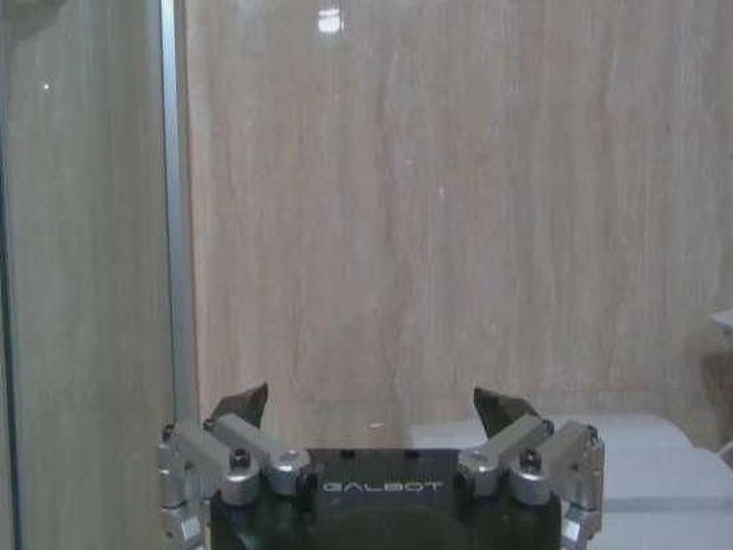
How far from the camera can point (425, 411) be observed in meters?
0.78

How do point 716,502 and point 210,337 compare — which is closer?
point 716,502

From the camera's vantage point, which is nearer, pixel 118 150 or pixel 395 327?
pixel 118 150

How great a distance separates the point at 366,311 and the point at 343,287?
0.168 ft

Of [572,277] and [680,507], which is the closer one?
[680,507]

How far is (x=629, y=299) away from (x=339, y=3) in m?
0.66

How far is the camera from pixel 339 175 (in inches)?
30.15

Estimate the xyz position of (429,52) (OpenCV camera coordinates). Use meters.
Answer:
(0.110, -0.297, 0.771)

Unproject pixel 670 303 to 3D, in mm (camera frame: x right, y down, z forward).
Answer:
(553, 39, 801)

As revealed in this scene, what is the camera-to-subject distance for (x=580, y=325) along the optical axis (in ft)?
2.61

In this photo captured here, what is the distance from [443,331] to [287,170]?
35.1 cm

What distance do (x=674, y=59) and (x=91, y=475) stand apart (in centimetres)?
107.6

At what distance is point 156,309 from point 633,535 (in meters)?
0.69

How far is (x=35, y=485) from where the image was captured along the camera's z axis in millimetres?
464

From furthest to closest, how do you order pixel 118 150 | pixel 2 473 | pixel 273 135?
pixel 273 135 > pixel 118 150 > pixel 2 473

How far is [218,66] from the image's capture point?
751 millimetres

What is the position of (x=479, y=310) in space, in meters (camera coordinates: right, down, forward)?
(0.201, 0.048, 0.784)

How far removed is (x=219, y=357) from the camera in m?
0.75

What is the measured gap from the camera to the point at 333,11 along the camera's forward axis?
76.0 cm

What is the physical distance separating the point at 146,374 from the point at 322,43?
51.8cm

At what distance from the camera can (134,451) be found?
0.69 m

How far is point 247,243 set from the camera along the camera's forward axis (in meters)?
0.76

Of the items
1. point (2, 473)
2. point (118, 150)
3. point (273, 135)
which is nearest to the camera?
point (2, 473)
